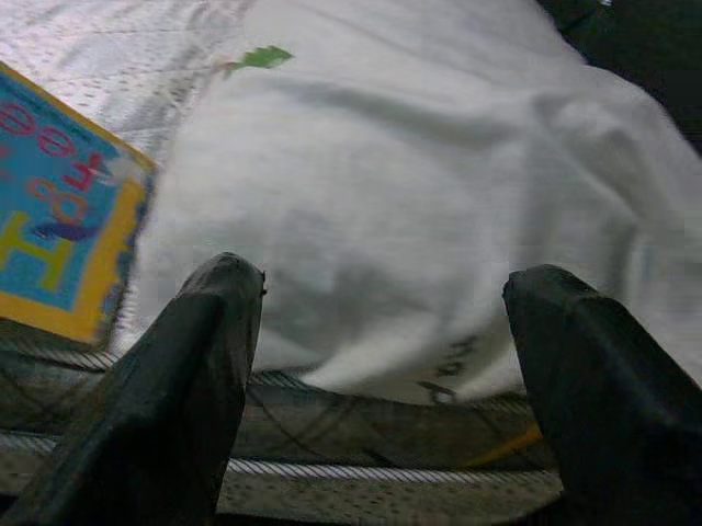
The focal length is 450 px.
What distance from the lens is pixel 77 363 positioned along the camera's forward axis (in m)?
0.26

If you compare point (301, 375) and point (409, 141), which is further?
point (301, 375)

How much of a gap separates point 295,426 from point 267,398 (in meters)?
0.03

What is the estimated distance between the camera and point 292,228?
21.5 cm

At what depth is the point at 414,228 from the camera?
0.676ft

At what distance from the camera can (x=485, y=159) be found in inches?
7.92

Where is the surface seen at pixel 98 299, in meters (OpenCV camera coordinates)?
(-0.159, 0.025, 0.283)

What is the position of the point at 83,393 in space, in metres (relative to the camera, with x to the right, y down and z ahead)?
(-0.154, 0.078, 0.260)

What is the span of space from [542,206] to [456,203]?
0.04m

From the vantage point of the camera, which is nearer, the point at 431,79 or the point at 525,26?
the point at 431,79

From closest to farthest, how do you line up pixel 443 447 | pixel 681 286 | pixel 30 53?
pixel 681 286
pixel 443 447
pixel 30 53

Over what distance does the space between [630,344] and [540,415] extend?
1.16 inches

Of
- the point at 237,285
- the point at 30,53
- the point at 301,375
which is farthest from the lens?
the point at 30,53

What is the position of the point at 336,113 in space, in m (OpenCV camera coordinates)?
(-0.007, -0.074, 0.226)

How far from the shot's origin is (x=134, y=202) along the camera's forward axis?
339 mm

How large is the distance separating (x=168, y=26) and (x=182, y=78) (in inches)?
5.64

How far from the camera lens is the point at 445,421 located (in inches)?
10.20

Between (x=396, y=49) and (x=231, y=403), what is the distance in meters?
0.23

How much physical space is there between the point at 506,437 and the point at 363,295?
13.5 centimetres

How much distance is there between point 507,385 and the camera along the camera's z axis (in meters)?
0.22

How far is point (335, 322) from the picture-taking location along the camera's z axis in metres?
0.23

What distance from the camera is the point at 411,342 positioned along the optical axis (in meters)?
0.22
